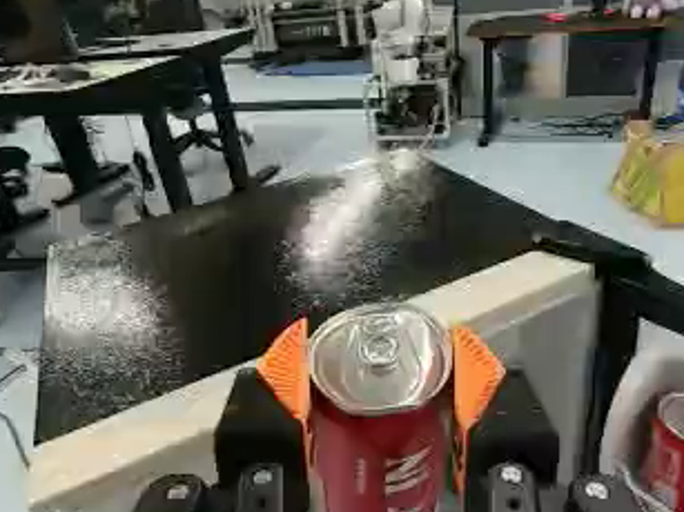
Operator: 3 inches: is the shiny bare-metal lid at [379, 357] wider than that?
Robot: No.
Operator: How far away from the viewer does the shiny bare-metal lid at [379, 357] sit? No need to be exact.
Robot: 7 inches.
